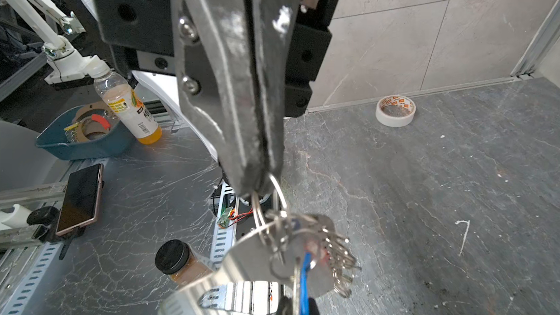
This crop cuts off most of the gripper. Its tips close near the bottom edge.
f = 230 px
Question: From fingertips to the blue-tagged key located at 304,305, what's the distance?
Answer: Around 1.9 cm, I'd say.

